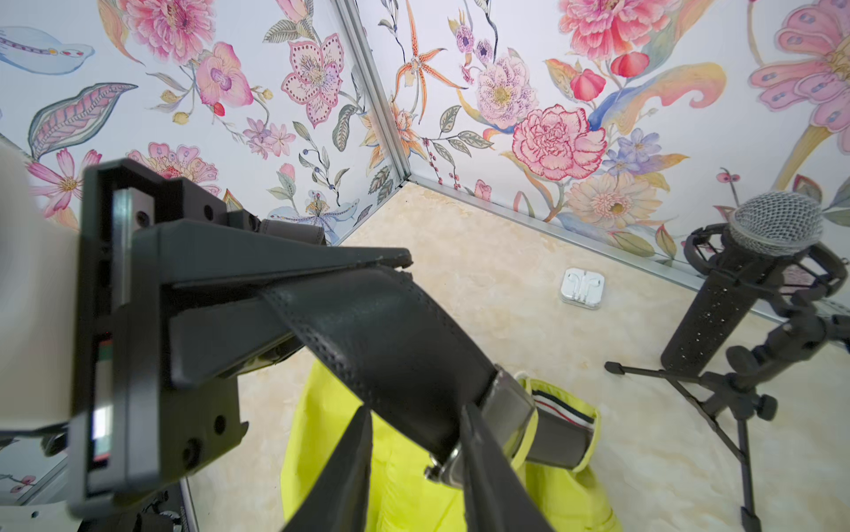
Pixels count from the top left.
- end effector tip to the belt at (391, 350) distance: 0.027 m.
